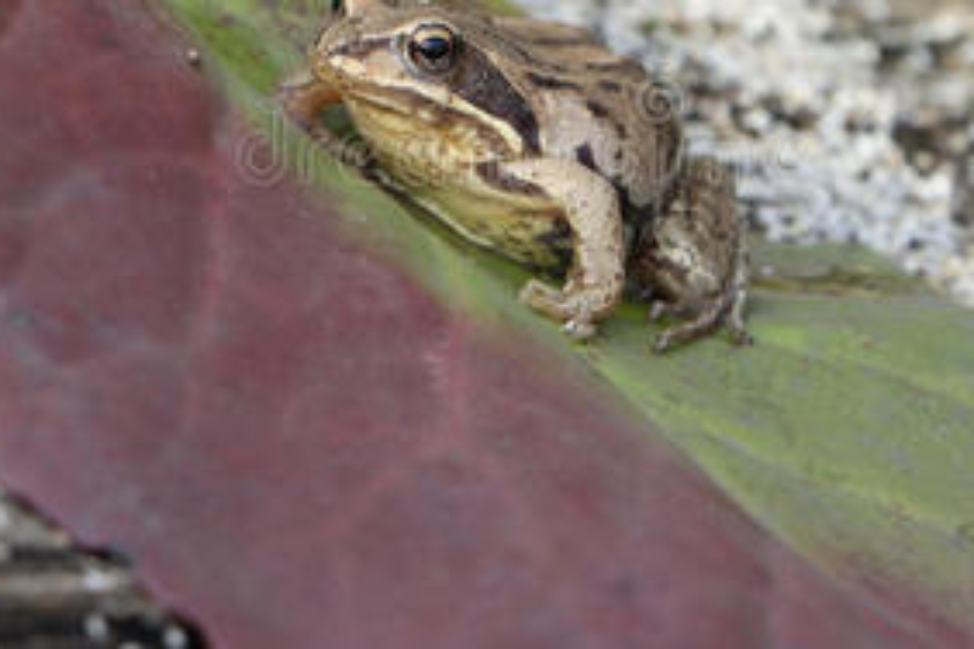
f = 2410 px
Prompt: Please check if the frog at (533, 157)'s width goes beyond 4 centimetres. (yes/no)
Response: No

